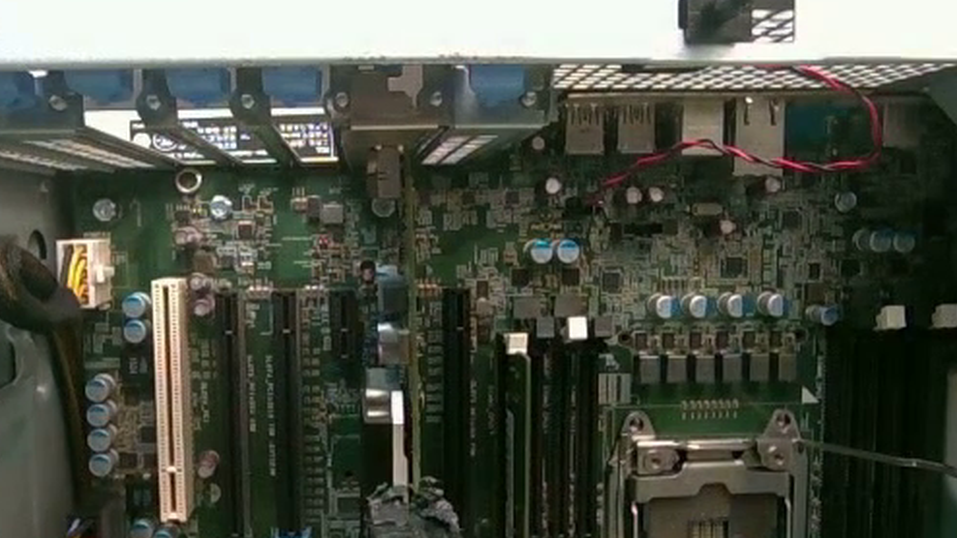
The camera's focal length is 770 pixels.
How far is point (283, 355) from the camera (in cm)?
27.7
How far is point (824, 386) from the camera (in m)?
0.284
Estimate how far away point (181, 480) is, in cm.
26.7
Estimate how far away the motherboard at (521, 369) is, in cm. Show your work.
Real size ≈ 27.6 cm
Endpoints: (85, 360), (831, 377)
Size in pixels = sqrt((831 - 85)^2 + (377 - 360)^2) = 746 px
Depth = focal length * real size / size in pixels = 770 * 27.6 / 746 = 28.5 cm
